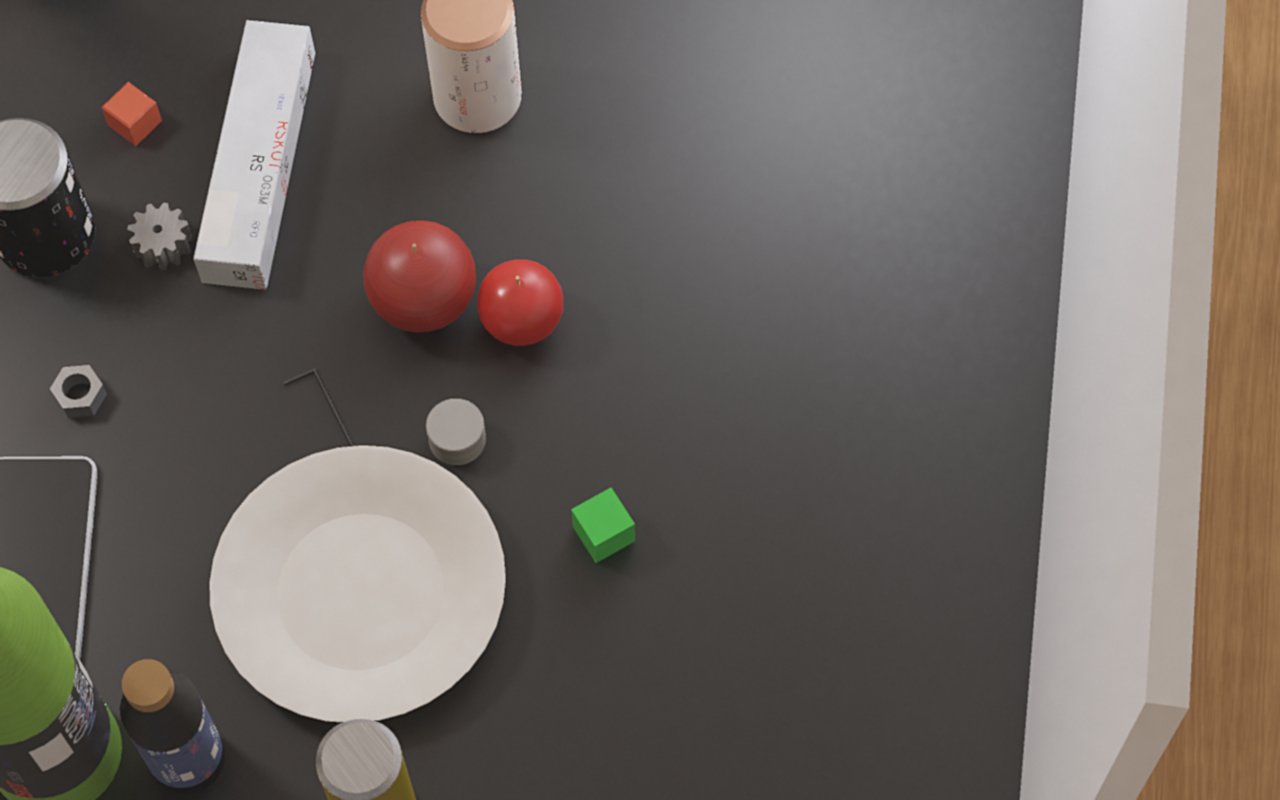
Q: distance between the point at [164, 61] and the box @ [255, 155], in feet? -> Roughly 0.5 ft.
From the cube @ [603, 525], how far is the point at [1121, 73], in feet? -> Roughly 1.5 ft.
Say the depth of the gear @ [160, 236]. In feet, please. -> Roughly 6.2 ft.
